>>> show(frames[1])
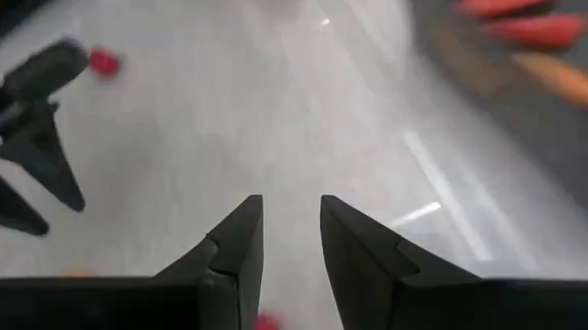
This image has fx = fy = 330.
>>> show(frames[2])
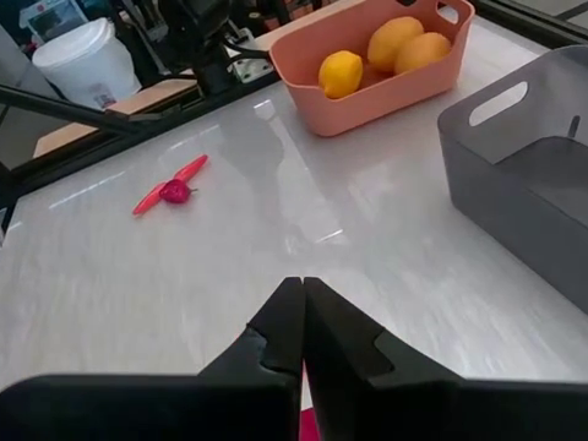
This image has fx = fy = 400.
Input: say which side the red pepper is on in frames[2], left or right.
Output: left
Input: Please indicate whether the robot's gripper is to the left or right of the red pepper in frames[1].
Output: left
